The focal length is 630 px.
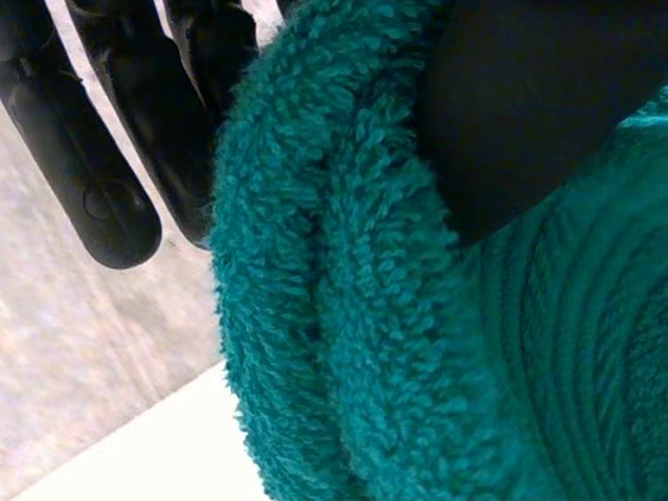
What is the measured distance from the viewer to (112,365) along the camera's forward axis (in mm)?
665

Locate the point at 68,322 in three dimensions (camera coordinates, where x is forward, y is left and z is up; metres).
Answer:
(0.641, 0.280, -0.076)

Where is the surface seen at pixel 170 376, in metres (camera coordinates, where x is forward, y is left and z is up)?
(0.698, 0.185, -0.143)

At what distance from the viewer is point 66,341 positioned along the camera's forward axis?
0.640m

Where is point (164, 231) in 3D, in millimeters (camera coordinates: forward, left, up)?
(705, 194, 22)

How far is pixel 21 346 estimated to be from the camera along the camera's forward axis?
2.021 ft

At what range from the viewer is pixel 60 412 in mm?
632

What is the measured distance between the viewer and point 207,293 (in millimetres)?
726

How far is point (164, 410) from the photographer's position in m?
0.653

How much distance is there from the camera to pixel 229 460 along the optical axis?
47.0 centimetres

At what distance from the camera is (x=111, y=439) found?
2.120 feet

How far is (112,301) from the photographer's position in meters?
0.668
